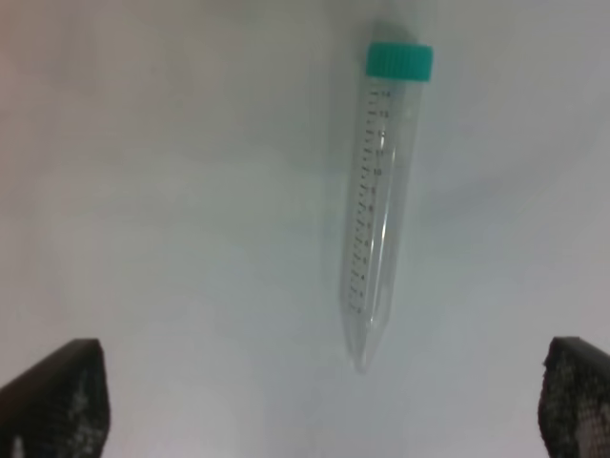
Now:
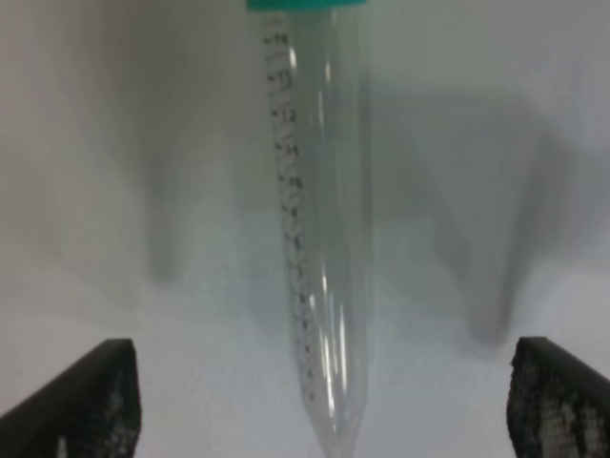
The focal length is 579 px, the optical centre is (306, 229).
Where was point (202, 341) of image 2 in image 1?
[280, 274]
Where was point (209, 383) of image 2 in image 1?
[278, 305]
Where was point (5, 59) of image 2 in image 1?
[202, 83]
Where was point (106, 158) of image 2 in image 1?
[248, 149]
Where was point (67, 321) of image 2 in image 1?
[194, 252]
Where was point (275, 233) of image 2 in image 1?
[340, 207]
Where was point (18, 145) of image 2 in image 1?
[196, 134]
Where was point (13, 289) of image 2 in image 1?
[164, 227]
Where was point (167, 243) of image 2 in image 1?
[273, 207]
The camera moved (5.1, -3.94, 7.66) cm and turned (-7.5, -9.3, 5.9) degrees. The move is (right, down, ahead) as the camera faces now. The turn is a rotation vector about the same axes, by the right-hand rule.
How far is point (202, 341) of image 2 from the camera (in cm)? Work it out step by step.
Same point in image 1: (280, 274)
Lens distortion: small
Without the rotation = (280, 274) rotated by (7.5, 9.3, -5.9) degrees = (375, 196)
Disparity in x = 375 − 202 = 173 px
Pixels from centre = 375 − 306 = 69 px
Depth = (focal length × move right − pixels from centre × move ahead) / disparity = (579 × 5.1 − 69 × 7.66) / 173 = (2952.9 − 528.54) / 173 = 2424.36 / 173 = 14.0 cm
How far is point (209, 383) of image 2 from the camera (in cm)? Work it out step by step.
Same point in image 1: (278, 305)
Lens distortion: small
Without the rotation = (278, 305) rotated by (7.5, 9.3, -5.9) degrees = (376, 227)
Disparity in x = 376 − 209 = 167 px
Pixels from centre = 376 − 306 = 70 px
Depth = (focal length × move right − pixels from centre × move ahead) / disparity = (579 × 5.1 − 70 × 7.66) / 167 = (2952.9 − 536.2) / 167 = 2416.7 / 167 = 14.5 cm
